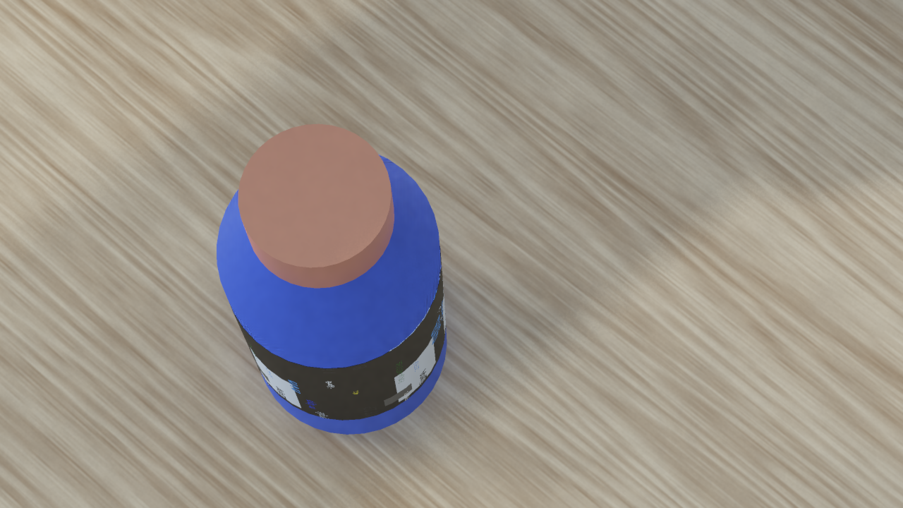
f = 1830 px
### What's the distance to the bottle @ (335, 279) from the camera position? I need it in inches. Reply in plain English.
Looks like 14.2 in.

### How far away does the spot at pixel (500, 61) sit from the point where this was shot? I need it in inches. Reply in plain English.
It's about 18.9 in away.

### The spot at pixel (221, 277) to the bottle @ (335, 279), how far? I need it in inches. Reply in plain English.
I'd say 1.4 in.

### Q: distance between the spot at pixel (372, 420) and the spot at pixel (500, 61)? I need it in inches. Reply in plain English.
Roughly 4.1 in in a straight line.

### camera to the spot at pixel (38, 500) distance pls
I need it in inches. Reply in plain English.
The camera is 17.5 in from the spot at pixel (38, 500).

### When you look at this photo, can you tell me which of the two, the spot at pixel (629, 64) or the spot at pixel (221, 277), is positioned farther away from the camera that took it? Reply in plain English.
My answer is the spot at pixel (629, 64).

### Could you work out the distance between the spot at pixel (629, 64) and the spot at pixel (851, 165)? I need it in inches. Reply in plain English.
roughly 2.5 in

